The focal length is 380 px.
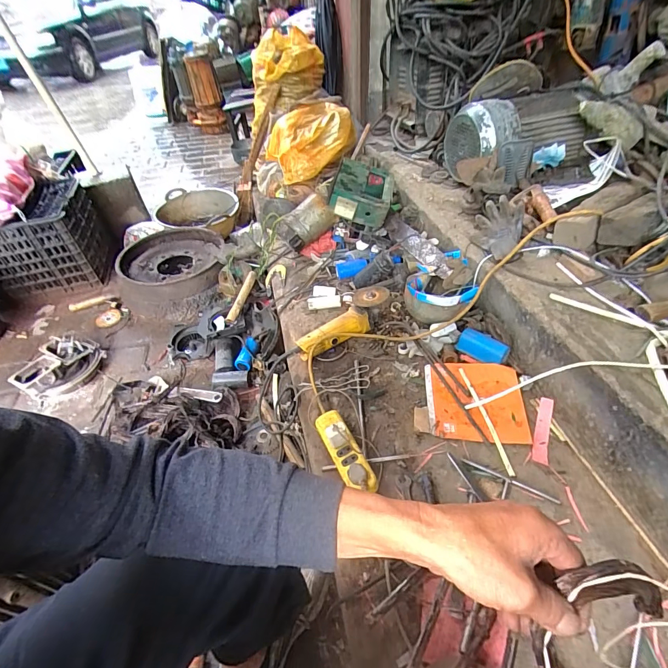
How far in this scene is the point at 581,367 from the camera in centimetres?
73.3

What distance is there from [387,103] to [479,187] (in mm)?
1064

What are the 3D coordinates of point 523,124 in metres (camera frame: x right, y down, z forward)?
(0.576, -0.637, 1.159)

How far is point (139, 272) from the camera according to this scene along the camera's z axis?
1.524 m

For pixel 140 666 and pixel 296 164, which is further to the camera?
pixel 296 164

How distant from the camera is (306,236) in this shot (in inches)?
53.27

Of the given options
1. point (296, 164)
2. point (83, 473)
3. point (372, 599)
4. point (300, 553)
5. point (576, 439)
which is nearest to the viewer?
point (83, 473)

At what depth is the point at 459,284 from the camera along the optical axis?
1032mm

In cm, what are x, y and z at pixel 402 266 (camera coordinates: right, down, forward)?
(21.0, -20.6, 117.0)

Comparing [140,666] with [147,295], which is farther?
[147,295]

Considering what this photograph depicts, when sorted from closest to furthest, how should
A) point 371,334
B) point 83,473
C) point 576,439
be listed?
1. point 83,473
2. point 576,439
3. point 371,334

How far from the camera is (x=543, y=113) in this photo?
3.916 feet

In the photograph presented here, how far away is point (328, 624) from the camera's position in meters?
0.711

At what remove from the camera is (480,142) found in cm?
116.9

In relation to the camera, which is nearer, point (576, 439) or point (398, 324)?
point (576, 439)

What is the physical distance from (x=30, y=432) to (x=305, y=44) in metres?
2.366

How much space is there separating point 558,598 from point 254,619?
33.3 centimetres

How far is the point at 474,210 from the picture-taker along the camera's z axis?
3.866 ft

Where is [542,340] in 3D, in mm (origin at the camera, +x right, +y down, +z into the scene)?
(455, 15, 833)

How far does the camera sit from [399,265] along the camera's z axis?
45.95 inches

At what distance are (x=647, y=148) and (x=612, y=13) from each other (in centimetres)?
65.6

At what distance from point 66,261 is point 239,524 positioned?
1.701 meters

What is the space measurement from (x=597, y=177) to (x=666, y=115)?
288 mm
